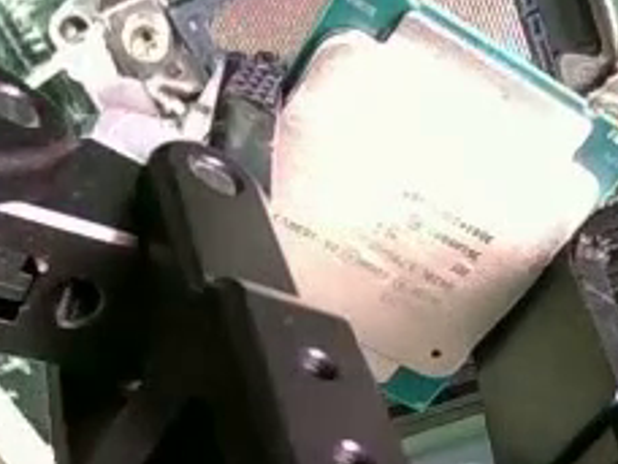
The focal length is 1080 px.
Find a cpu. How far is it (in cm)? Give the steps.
Pixel: (443, 194)
Opposite edges: (281, 108), (532, 278)
Size in the image = √((532 - 281)² + (278 - 108)²) = 303 px
Actual size ≈ 4.4 cm
Depth = focal length · actual size / size in the image = 1080 · 4.4 / 303 = 15.7 cm
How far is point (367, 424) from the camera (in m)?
0.09
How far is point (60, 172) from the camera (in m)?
0.11
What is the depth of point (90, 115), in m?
0.20
